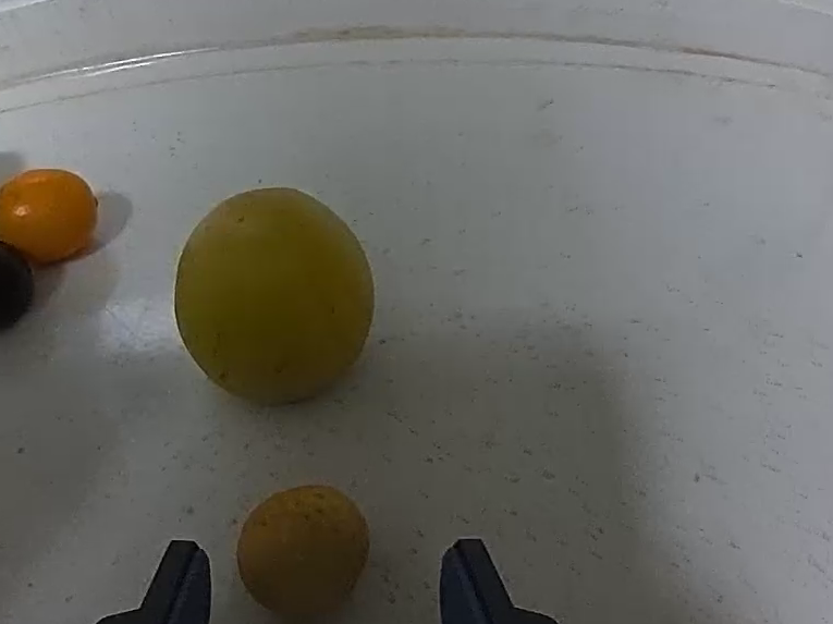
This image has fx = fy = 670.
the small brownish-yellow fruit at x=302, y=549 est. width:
1.0 in
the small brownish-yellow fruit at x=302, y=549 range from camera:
4.9 in
